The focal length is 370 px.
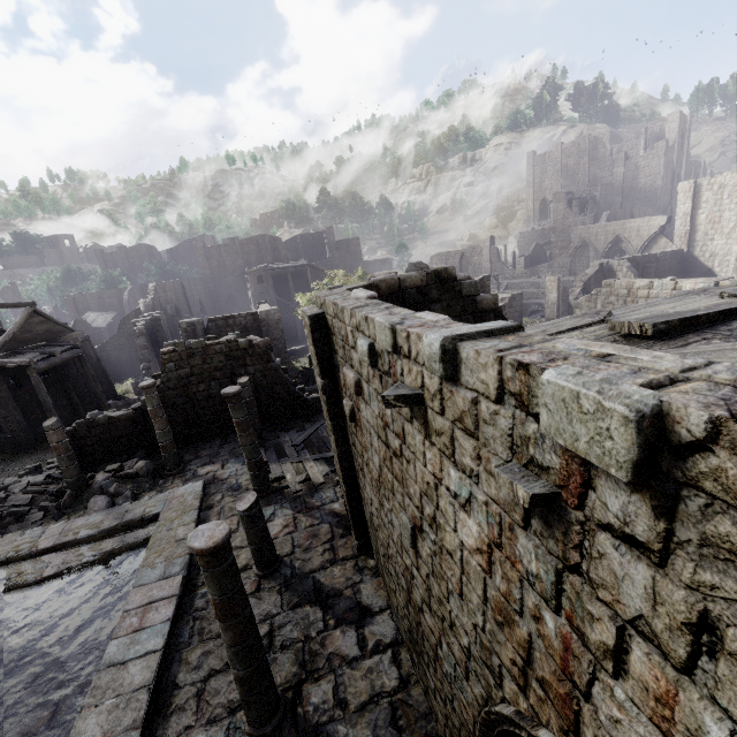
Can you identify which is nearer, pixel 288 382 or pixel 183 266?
pixel 288 382

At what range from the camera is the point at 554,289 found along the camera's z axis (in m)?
32.0

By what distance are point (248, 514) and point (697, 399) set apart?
9.40 meters

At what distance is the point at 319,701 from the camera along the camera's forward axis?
22.1ft

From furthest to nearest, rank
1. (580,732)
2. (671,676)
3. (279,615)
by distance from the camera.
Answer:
(279,615), (580,732), (671,676)

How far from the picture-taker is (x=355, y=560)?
383 inches

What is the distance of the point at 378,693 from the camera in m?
6.77

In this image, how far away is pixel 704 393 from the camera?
1.44 metres

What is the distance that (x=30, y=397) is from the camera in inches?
916

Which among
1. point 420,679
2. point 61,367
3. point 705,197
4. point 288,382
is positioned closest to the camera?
point 420,679

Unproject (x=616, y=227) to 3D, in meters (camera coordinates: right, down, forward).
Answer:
(27.61, -15.70, 41.00)

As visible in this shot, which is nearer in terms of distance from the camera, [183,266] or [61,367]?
[61,367]

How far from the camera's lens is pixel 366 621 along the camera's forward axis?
26.6 ft

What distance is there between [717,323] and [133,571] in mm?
14263

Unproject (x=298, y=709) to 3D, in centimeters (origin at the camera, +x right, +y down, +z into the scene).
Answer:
(-126, 617, 666)

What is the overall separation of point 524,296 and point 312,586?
4574cm

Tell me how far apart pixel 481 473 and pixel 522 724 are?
6.63 feet

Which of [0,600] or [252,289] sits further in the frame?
[252,289]

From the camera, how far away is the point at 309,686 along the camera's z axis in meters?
7.00

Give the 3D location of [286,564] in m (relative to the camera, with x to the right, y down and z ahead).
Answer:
(-2.20, 5.24, 9.84)

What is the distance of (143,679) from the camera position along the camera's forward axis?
7.14m

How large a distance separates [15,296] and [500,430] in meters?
89.8

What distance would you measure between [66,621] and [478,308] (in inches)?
518
